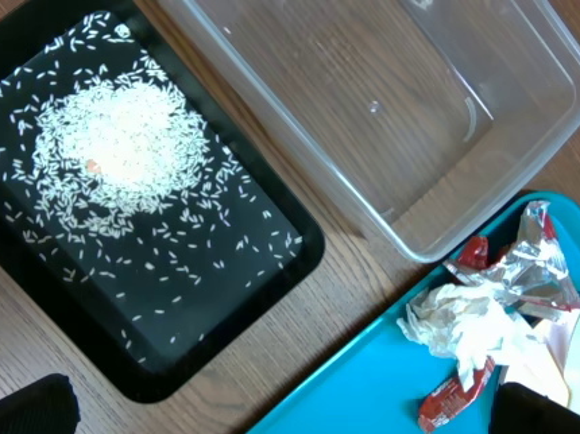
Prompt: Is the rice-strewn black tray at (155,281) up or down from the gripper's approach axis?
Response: down

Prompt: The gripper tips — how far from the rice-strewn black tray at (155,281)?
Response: 27 centimeters

